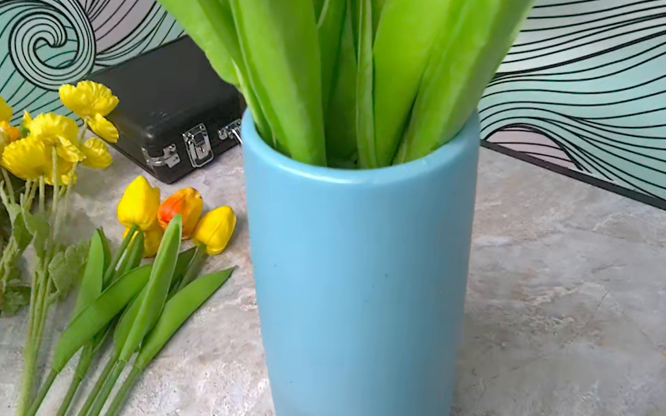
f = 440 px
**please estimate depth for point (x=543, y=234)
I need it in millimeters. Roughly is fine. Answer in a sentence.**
In camera coordinates, point (x=543, y=234) has a depth of 412 mm.

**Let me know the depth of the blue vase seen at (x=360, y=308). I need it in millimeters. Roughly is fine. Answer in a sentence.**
The blue vase seen at (x=360, y=308) is at a depth of 142 mm.

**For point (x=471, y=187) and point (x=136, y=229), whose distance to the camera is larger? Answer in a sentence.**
Looking at point (x=471, y=187) and point (x=136, y=229), the one further back is point (x=136, y=229).

